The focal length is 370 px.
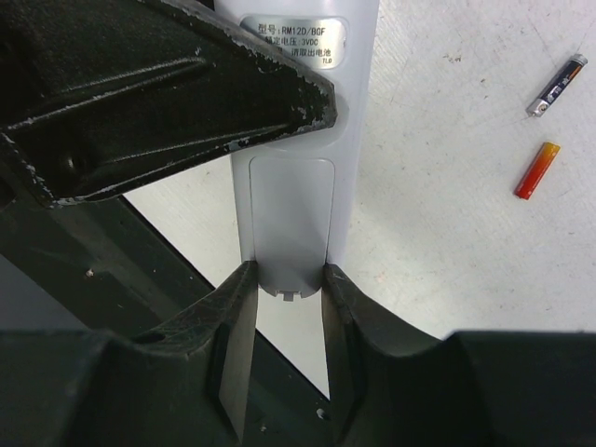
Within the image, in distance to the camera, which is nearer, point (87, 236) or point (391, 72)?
point (391, 72)

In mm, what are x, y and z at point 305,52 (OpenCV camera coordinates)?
(3, -43, 93)

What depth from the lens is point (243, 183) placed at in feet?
0.406

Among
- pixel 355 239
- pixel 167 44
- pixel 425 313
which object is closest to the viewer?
pixel 167 44

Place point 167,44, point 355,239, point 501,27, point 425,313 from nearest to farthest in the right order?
point 167,44 < point 501,27 < point 355,239 < point 425,313

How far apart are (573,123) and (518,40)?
0.073m

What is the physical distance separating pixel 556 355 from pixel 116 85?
0.329ft

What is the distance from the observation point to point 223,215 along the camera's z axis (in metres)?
0.310

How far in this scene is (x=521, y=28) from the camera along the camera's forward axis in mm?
240

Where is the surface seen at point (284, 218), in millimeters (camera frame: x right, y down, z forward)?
(-4, -1, 129)

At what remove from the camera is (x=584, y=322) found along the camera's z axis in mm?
319

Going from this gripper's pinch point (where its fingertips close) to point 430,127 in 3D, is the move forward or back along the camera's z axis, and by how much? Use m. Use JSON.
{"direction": "forward", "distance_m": 0.119}

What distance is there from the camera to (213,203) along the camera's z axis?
30.7 centimetres

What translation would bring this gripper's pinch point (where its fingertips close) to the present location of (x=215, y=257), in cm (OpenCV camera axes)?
(-6.9, 1.3, 17.7)

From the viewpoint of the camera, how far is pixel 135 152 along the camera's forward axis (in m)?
0.103

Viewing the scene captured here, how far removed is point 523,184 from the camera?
272 mm

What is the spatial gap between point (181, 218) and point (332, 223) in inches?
8.51

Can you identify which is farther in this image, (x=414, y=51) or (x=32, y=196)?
(x=414, y=51)

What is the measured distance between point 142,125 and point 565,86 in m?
0.273

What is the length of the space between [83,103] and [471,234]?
0.944 feet

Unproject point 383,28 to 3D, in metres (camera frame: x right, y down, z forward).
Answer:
(0.059, -0.132, 0.247)

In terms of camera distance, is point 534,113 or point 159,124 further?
point 534,113

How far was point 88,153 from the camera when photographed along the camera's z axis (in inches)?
4.01

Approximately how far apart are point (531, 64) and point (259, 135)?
0.787 ft

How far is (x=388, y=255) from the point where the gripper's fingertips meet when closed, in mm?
181

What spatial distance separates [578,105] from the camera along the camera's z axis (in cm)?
25.5

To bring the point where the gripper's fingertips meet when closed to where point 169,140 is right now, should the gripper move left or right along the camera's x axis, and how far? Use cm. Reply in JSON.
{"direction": "left", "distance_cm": 3.2}
